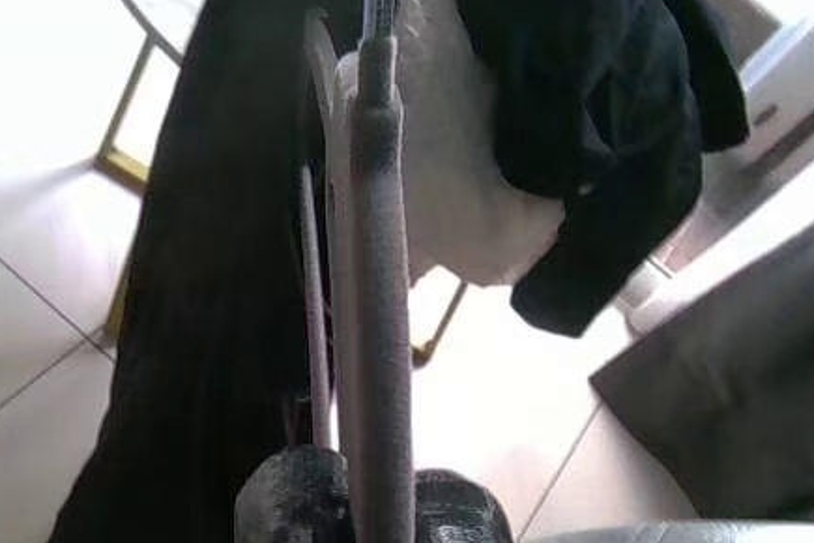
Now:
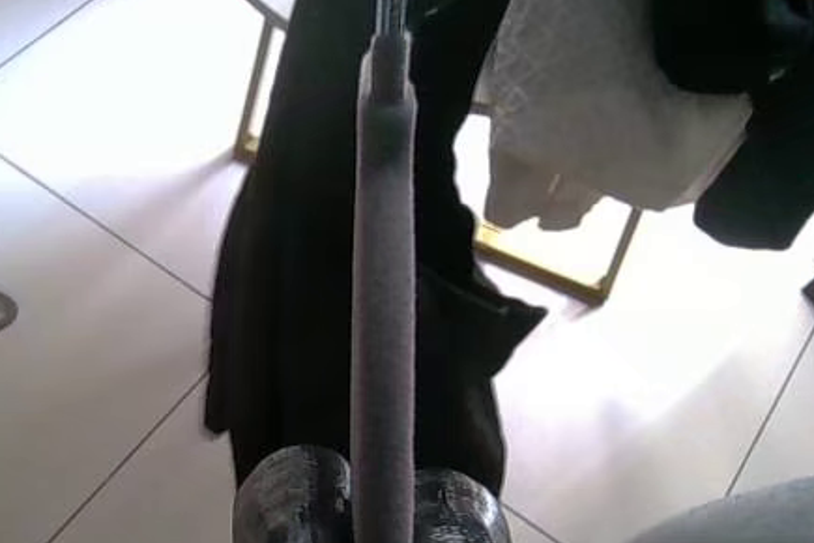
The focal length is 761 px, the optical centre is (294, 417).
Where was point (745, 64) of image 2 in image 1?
[564, 175]
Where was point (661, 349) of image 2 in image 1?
[469, 412]
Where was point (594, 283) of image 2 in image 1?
[420, 345]
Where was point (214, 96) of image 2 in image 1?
[80, 100]
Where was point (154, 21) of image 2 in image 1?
[28, 12]
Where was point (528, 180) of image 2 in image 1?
hidden
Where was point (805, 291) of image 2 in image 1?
[591, 379]
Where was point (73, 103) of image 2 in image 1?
out of view
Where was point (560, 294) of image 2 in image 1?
hidden
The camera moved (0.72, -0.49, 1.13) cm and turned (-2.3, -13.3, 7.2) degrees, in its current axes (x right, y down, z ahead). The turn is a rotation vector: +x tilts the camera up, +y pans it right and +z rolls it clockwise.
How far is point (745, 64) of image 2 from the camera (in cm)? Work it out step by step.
In image 1: (564, 175)
Lens distortion: small
Without the rotation = (564, 175) rotated by (2.3, 13.3, -7.2) degrees = (750, 62)
Disparity in x = 750 − 745 = 5 px, too small to triangulate
Depth by eye ≈ 45.6 cm
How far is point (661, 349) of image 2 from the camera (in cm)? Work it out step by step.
In image 1: (469, 412)
Lens distortion: small
Without the rotation = (469, 412) rotated by (2.3, 13.3, -7.2) degrees = (665, 344)
Disparity in y = 344 − 349 = -5 px, too small to triangulate
Depth by eye ≈ 96.0 cm
